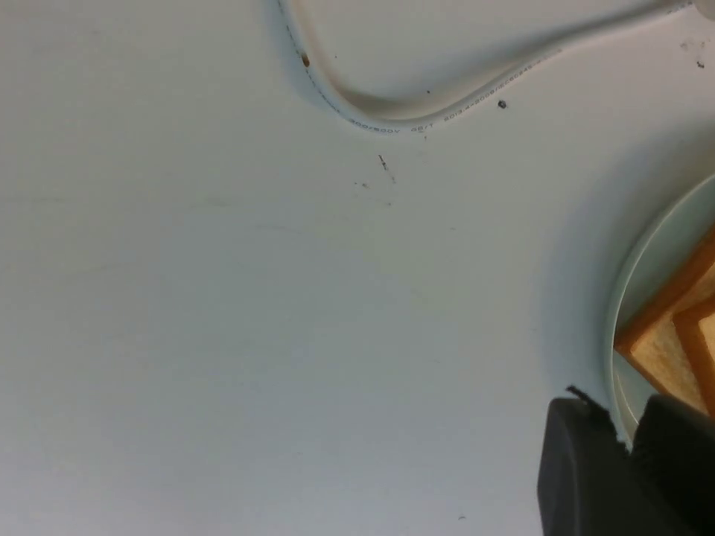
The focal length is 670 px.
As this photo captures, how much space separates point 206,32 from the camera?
0.930 feet

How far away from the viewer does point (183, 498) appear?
0.306m

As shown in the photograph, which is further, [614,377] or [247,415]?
[614,377]

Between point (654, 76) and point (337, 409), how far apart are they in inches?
8.68

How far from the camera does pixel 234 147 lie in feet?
0.957

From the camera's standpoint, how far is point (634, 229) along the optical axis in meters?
0.336

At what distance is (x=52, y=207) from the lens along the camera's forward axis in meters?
0.280

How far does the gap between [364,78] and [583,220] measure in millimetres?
127

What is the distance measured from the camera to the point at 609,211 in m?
0.332

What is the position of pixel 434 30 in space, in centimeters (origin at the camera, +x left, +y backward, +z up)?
(-3.4, -30.3, 10.6)

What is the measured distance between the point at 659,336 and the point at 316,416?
16.8 centimetres

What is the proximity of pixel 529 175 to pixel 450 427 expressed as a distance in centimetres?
12.8

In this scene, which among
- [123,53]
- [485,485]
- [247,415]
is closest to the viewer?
[123,53]

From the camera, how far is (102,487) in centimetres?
29.8

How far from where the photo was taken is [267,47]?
289 millimetres

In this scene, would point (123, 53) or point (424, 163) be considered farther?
point (424, 163)

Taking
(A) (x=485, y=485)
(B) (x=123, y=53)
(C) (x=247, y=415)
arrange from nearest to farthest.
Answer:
(B) (x=123, y=53)
(C) (x=247, y=415)
(A) (x=485, y=485)

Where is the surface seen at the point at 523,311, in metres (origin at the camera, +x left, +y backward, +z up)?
(-0.081, -0.329, -0.021)

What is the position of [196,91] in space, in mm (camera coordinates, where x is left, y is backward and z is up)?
(68, -286, 75)

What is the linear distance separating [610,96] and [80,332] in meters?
0.266

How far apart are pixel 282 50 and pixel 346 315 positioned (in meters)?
0.121

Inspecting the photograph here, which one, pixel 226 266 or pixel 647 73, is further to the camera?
pixel 647 73

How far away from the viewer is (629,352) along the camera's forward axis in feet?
1.061
